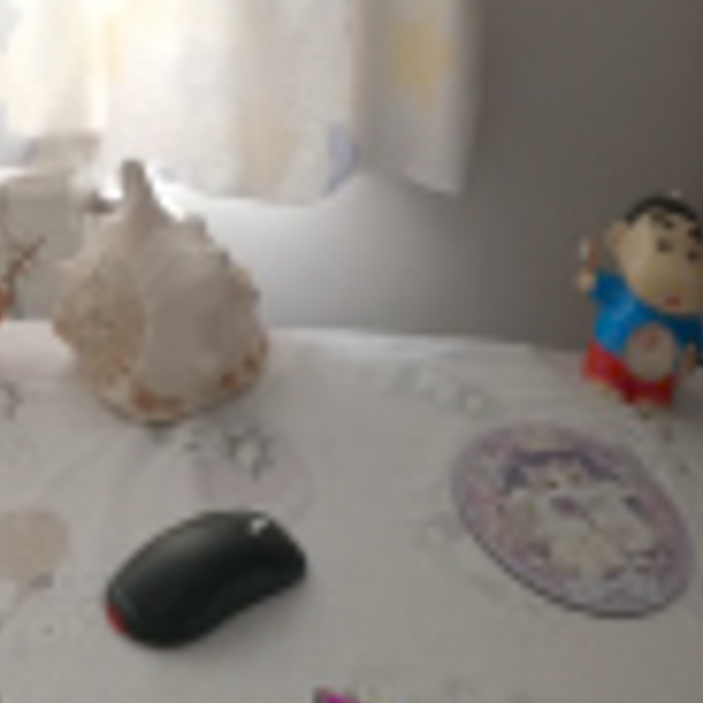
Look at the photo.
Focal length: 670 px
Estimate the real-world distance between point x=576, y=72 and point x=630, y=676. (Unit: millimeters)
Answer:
roughly 769 mm
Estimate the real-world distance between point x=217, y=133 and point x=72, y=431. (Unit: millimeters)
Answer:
roughly 413 mm
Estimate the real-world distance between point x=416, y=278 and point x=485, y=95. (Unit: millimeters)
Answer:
roughly 283 mm
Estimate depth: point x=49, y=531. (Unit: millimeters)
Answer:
roughly 388 mm
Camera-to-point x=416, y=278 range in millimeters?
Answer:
roughly 961 mm
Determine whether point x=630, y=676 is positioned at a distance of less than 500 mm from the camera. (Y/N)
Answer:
Y
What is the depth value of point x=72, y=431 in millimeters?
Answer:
roughly 485 mm
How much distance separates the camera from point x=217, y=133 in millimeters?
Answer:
roughly 741 mm
